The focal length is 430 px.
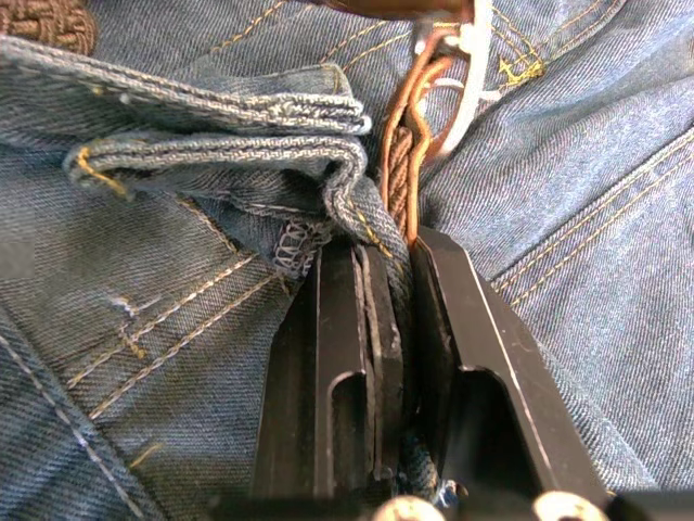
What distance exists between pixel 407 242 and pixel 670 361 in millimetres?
104

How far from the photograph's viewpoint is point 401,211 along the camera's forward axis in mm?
88

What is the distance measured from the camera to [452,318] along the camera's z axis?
64 mm

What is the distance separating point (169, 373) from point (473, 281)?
2.46 inches

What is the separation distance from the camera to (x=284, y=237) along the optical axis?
95 mm

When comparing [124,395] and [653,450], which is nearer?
[124,395]

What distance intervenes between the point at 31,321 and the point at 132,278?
19 mm

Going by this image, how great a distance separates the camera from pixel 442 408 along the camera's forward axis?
2.47 inches

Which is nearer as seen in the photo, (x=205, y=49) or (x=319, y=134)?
(x=319, y=134)

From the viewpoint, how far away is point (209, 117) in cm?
7.4

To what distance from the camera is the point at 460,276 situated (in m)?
0.07

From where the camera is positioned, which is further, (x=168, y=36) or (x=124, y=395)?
(x=168, y=36)

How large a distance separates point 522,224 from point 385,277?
0.213ft

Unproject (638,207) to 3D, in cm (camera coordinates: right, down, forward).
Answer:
(10.2, -1.8, 14.7)

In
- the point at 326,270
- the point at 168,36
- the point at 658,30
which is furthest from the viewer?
the point at 658,30

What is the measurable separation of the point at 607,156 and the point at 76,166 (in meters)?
0.16

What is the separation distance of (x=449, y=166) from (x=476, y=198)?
0.037 ft

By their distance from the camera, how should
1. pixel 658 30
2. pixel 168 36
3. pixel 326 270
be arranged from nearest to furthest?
pixel 326 270, pixel 168 36, pixel 658 30

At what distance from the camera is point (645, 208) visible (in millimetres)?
148

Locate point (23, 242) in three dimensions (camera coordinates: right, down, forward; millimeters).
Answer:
(-65, -4, 87)

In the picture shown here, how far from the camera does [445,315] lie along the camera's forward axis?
0.07 m

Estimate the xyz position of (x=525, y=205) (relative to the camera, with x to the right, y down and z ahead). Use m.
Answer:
(0.052, -0.016, 0.123)

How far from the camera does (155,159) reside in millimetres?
80
